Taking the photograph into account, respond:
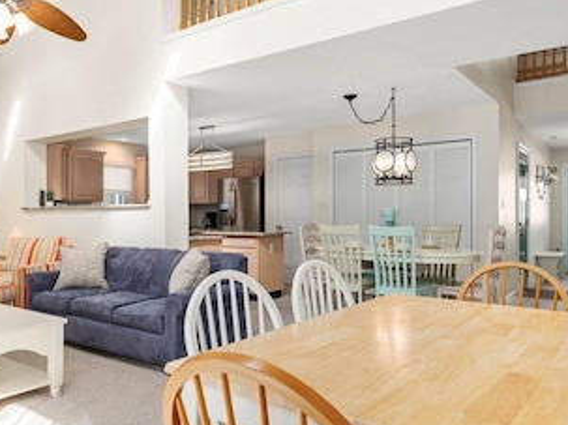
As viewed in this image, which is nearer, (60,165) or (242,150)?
(60,165)

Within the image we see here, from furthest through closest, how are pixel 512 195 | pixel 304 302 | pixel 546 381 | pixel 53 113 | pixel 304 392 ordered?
1. pixel 512 195
2. pixel 53 113
3. pixel 304 302
4. pixel 546 381
5. pixel 304 392

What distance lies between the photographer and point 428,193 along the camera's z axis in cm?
686

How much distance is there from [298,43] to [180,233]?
2.09 m

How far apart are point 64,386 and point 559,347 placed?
276 centimetres

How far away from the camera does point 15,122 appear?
611 cm

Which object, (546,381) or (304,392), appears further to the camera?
(546,381)

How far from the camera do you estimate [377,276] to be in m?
4.51

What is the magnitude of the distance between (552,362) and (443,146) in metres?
5.64

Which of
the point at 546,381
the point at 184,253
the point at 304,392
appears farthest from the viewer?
the point at 184,253

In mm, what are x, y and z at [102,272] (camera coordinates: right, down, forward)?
(-1675, 549, 4472)

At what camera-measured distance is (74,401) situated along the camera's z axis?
9.37ft

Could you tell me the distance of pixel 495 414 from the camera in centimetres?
101

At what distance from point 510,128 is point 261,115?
125 inches

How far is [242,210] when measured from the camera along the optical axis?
8905 mm

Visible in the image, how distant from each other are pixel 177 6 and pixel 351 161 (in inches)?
138

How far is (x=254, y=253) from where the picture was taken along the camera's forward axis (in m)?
6.46

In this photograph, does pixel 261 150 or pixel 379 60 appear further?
pixel 261 150

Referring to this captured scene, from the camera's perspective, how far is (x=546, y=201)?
411 inches

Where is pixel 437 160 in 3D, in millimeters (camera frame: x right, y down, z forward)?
(1861, -655, 6760)

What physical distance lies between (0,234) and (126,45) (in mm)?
3213

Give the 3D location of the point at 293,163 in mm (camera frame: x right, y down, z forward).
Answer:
(89, -761, 8121)

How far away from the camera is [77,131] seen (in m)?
5.50
